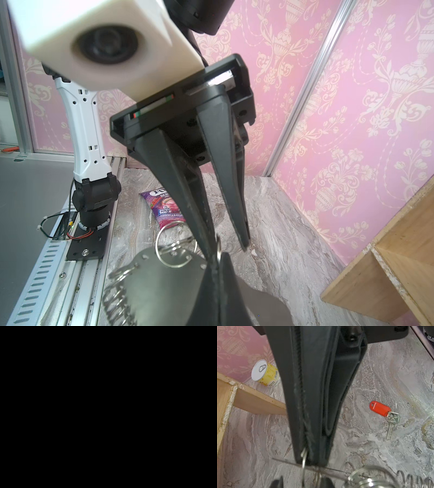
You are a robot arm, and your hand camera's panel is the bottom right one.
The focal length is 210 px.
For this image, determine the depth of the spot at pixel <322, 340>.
approximately 8.7 centimetres

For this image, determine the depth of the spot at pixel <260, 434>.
approximately 68.2 centimetres

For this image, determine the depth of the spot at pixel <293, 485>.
approximately 55.6 centimetres

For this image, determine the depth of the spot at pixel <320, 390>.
approximately 9.0 centimetres

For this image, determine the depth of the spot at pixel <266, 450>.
approximately 64.5 centimetres

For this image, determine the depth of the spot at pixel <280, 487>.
approximately 9.2 centimetres

